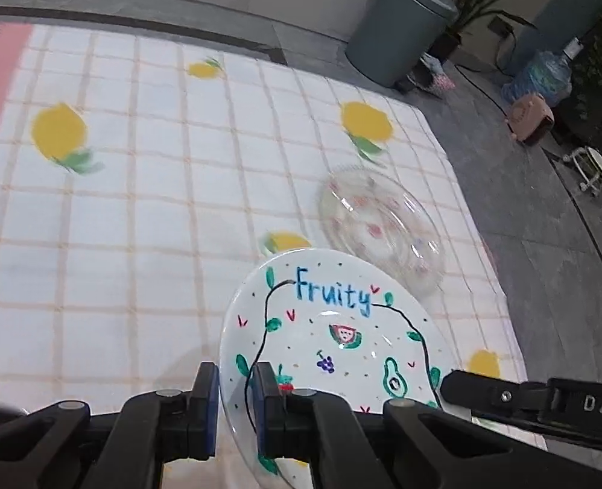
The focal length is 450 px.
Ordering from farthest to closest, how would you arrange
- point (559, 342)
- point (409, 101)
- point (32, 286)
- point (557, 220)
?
point (557, 220), point (409, 101), point (559, 342), point (32, 286)

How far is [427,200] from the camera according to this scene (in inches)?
20.62

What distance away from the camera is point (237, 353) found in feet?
0.56

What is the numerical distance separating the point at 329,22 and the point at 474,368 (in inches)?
58.00

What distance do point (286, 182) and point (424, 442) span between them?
0.36 metres

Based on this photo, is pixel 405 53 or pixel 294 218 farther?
pixel 405 53

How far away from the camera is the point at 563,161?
7.354ft

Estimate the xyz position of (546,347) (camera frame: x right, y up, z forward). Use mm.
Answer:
(768, -302, 1220)

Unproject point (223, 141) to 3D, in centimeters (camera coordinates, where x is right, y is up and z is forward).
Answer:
(-7.2, 9.8, 41.5)

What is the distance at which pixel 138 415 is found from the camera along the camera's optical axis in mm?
86

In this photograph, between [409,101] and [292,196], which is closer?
[292,196]

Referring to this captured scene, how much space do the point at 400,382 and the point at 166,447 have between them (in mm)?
140

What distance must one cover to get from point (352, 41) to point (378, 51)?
12.8 cm

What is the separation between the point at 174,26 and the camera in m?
1.21

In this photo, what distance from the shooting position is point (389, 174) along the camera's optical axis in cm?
51.4

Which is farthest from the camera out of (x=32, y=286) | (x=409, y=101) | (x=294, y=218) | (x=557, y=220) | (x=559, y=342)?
(x=557, y=220)

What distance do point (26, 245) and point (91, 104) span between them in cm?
16.1

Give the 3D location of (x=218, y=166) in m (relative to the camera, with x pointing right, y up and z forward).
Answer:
(-0.073, 0.070, 0.394)

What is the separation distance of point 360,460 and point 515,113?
7.569 feet

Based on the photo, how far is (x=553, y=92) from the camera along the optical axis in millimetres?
2058

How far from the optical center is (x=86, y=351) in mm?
256

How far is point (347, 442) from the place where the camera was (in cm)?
8.0

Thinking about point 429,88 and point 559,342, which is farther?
point 429,88
